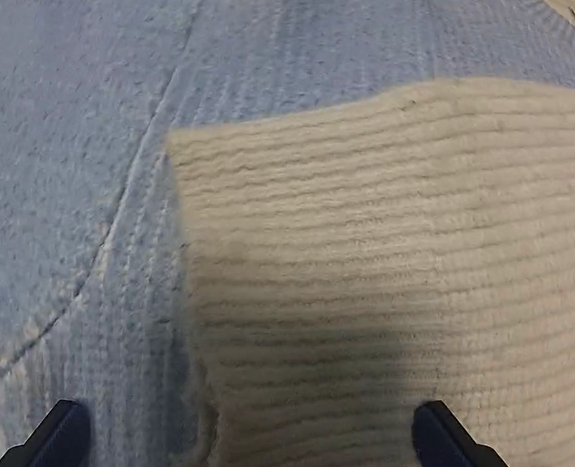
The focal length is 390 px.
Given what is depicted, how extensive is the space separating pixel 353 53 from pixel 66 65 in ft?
0.449

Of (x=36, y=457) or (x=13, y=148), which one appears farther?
(x=13, y=148)

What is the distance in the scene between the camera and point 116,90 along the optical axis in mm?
151

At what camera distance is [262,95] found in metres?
0.148

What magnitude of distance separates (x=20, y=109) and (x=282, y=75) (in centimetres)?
12.6

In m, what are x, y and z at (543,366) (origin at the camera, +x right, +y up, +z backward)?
(0.085, -0.039, -0.101)

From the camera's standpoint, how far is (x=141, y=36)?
0.162m

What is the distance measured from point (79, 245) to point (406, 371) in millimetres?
118

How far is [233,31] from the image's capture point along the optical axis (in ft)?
0.521

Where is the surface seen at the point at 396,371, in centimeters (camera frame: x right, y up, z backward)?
(3.3, -3.9, -10.6)

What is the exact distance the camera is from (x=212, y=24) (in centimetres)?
16.1

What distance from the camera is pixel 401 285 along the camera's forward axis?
0.114 meters

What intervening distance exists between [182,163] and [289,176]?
0.039 meters

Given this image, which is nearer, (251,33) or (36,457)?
(36,457)

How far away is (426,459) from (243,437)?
5.4 centimetres

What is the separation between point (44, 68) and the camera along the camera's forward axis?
15.8 cm

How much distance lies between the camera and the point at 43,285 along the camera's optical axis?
0.119 m

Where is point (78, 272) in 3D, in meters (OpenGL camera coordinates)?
(-0.073, -0.012, -0.122)

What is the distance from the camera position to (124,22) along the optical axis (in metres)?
0.166

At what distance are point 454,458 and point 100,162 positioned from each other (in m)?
0.154

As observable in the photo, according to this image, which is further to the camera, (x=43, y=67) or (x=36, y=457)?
(x=43, y=67)
